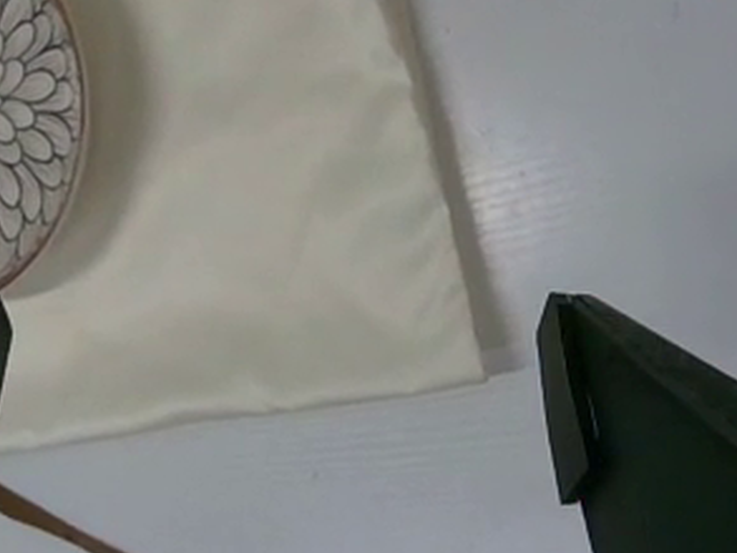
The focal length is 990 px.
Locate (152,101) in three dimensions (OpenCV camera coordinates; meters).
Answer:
(-0.106, -0.086, 0.473)

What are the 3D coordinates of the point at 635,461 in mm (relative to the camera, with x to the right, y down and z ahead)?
(31, 21, 119)

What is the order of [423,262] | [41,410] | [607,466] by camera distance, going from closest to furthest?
1. [607,466]
2. [423,262]
3. [41,410]

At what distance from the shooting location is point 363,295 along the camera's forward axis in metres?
0.447

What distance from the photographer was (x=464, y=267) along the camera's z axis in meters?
0.430

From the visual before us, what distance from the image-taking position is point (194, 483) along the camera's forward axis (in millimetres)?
493

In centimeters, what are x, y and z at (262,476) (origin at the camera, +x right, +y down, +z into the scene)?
(-5.1, 9.5, 47.9)

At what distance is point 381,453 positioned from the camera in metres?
0.455

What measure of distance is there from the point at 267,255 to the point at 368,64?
100 millimetres

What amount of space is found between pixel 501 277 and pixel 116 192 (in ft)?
0.646

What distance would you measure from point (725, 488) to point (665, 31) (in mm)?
328

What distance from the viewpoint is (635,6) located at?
39.2 cm

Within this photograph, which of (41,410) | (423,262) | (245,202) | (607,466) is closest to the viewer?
(607,466)

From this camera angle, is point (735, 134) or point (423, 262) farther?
point (423, 262)

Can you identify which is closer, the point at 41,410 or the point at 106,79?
the point at 106,79

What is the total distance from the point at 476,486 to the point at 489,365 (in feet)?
0.176

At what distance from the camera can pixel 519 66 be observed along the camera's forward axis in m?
0.411

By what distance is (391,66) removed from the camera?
428mm

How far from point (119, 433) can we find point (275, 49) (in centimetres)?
21.1

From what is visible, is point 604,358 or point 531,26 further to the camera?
point 531,26

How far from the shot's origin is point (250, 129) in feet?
1.498

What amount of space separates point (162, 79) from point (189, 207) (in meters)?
0.064

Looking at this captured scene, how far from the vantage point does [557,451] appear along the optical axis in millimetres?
152
